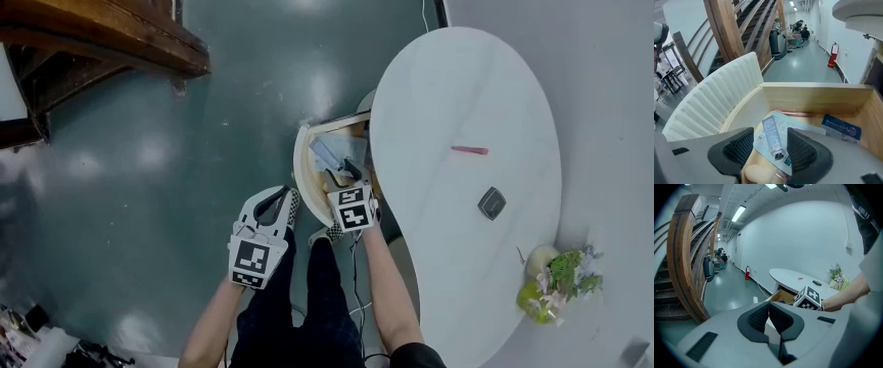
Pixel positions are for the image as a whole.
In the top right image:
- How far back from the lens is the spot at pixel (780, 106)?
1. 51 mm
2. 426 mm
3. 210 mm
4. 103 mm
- 3. 210 mm
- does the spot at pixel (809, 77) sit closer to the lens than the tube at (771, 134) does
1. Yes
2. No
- 2. No
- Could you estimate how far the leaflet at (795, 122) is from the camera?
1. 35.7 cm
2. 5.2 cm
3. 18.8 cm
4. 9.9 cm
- 3. 18.8 cm
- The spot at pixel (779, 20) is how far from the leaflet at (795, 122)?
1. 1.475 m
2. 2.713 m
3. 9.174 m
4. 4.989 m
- 2. 2.713 m
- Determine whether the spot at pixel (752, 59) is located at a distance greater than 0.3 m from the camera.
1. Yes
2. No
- 2. No
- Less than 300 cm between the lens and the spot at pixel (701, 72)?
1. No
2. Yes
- 2. Yes
